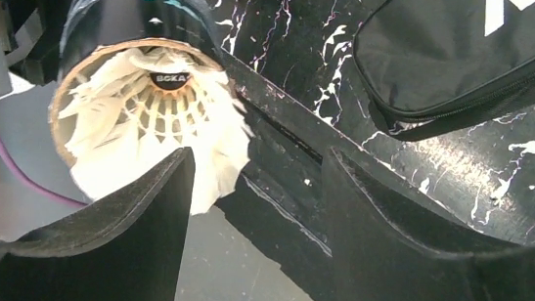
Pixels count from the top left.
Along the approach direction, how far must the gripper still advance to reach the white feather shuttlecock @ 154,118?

1.7 cm

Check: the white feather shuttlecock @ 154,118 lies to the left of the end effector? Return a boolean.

true

